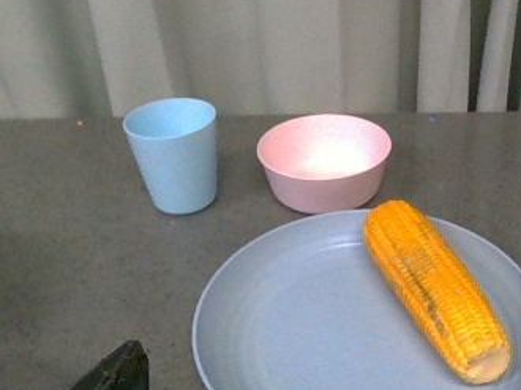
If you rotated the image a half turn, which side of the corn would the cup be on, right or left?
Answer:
right
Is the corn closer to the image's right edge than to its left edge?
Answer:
yes
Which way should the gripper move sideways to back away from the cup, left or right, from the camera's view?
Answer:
right
